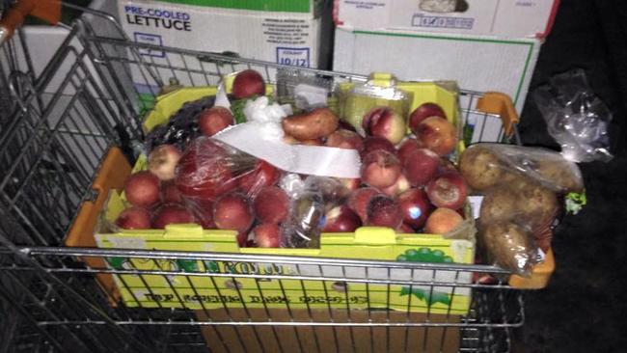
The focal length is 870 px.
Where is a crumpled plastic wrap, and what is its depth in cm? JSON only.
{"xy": [220, 171], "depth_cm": 129.5}
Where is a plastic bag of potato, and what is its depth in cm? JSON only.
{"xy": [518, 199], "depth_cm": 123.7}
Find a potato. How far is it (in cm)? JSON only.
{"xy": [311, 124], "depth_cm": 133.6}
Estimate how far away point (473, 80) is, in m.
1.636
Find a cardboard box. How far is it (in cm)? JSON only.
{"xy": [441, 59], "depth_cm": 161.1}
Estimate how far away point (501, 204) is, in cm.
124.6
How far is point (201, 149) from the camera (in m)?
1.309
